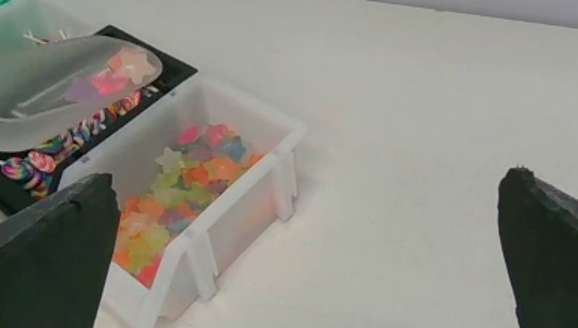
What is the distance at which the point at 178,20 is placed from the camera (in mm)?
737

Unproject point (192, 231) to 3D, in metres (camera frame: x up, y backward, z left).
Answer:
(-0.043, -0.431, 0.063)

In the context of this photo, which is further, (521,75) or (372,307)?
(521,75)

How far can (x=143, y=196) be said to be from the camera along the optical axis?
538 mm

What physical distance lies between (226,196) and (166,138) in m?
0.12

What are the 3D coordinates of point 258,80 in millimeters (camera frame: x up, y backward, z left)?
(86, -650, 30)

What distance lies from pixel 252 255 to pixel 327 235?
0.06m

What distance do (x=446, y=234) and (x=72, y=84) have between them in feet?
0.99

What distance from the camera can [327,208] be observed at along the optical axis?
533 millimetres

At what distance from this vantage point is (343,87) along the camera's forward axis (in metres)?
0.63

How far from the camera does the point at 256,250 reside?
1.679ft

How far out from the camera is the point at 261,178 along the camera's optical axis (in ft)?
1.53

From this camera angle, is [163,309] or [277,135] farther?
[277,135]

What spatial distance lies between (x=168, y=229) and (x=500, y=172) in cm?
27.8

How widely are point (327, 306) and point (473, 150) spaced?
19.7 cm

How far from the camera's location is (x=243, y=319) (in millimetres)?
473

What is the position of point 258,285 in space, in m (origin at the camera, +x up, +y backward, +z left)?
(-0.089, -0.491, 0.022)

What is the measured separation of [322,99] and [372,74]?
6.1cm

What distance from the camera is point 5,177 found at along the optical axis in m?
0.53

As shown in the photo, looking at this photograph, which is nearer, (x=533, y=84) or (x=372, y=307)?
(x=372, y=307)

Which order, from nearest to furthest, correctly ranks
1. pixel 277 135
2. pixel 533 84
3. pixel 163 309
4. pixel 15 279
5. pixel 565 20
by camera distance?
pixel 15 279 < pixel 163 309 < pixel 277 135 < pixel 533 84 < pixel 565 20

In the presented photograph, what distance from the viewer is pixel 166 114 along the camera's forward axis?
52.6cm

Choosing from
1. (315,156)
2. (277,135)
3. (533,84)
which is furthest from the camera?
(533,84)
